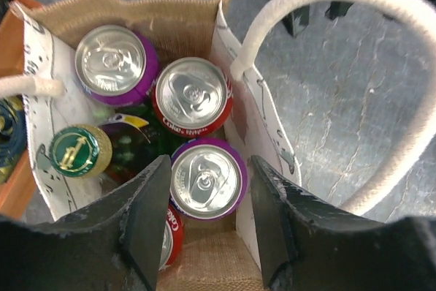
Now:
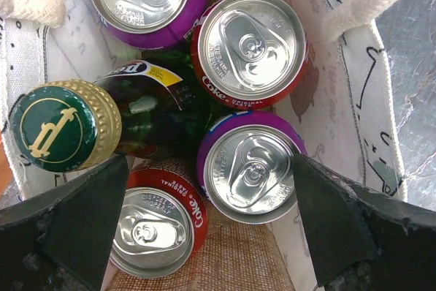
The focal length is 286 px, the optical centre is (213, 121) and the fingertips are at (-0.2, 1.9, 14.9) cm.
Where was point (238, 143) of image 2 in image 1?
[191, 160]
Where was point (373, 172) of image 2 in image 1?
[283, 159]
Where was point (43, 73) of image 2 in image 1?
[52, 130]
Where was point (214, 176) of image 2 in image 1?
[178, 188]
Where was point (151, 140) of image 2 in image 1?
[131, 165]
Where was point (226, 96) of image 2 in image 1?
[181, 128]
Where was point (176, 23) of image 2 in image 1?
[139, 85]
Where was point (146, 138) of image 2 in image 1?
[127, 164]
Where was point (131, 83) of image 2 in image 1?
[113, 128]
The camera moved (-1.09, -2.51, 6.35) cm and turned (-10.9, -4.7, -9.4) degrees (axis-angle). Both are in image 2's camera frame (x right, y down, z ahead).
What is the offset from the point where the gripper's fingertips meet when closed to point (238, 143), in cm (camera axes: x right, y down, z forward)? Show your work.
Same point in image 1: (191, 160)
Lens distortion: small
Without the rotation = (191, 160) rotated by (10.9, 4.7, 9.4) degrees = (213, 103)
Disparity in y = 103 - 143 = -40 px
Pixels from centre = 103 - 121 = -18 px
Depth = (focal length * move down - pixels from centre * move ahead) / disparity = (286 * (-2.51) - (-18) * 6.35) / (-40) = (-717.86 - (-114.3)) / (-40) = -603.56 / (-40) = 15.1 cm
Right of the camera = (x - centre x) * depth / focal length = (238 - 213) * 15.1 / 286 = 1.3 cm
Down from the camera = (y - centre y) * depth / focal length = (143 - 121) * 15.1 / 286 = 1.2 cm
Offset = (right, down, depth) - fingertips = (1.3, 1.2, 15.1) - (-0.2, 1.9, 14.9) = (1.5, -0.7, 0.2) cm
Between the fingers? maybe
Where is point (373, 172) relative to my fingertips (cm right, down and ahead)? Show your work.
Same point in image 1: (283, 159)
Lens distortion: small
Without the rotation = (283, 159) rotated by (10.9, 4.7, 9.4) degrees = (305, 118)
Disparity in x = 305 - 373 = -68 px
Pixels from centre = 305 - 213 = 92 px
Depth = (focal length * move right - pixels from centre * move ahead) / disparity = (286 * (-1.09) - 92 * 6.35) / (-68) = (-311.74 - 584.2) / (-68) = -895.94 / (-68) = 13.2 cm
Right of the camera = (x - centre x) * depth / focal length = (373 - 213) * 13.2 / 286 = 7.4 cm
Down from the camera = (y - centre y) * depth / focal length = (172 - 121) * 13.2 / 286 = 2.4 cm
Offset = (right, down, depth) - fingertips = (7.4, 2.4, 13.2) - (-0.2, 1.9, 14.9) = (7.6, 0.5, -1.7) cm
Between the fingers? no
